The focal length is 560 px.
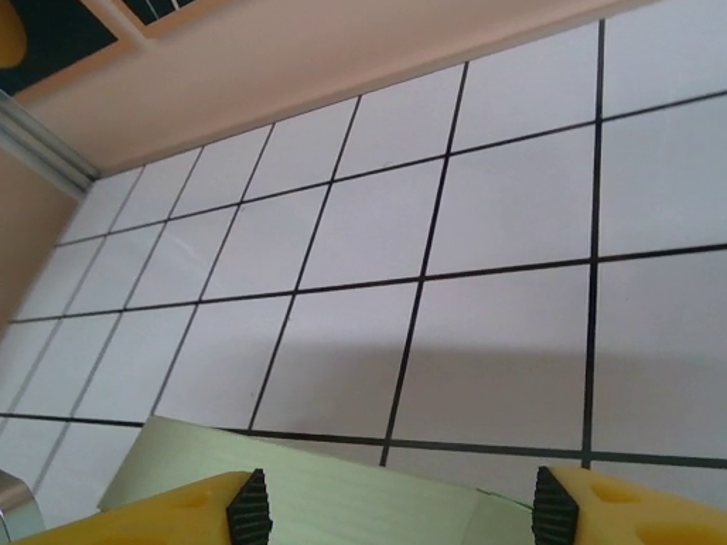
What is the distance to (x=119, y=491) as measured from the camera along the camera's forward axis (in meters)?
0.204

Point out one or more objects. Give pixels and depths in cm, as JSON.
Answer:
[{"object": "paper box", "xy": [347, 521], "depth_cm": 15.4}]

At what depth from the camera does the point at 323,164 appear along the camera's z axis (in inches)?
18.11

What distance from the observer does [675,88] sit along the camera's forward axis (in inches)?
12.29

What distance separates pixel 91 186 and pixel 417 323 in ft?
2.000

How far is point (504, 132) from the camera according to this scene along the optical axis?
0.368 meters

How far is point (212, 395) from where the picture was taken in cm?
37.7

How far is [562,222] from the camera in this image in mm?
303

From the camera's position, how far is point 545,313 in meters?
0.278

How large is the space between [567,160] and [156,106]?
1.552 feet

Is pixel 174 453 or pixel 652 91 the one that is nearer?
pixel 174 453

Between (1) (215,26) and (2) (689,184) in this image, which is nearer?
(2) (689,184)

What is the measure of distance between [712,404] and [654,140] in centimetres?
15.2

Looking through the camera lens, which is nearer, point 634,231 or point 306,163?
point 634,231

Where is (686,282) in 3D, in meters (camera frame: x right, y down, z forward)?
(0.148, 0.004, 0.248)

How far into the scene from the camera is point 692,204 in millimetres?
268

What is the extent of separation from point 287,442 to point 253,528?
0.795 feet

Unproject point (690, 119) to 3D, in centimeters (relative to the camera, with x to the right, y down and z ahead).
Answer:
(17.7, -8.3, 29.6)
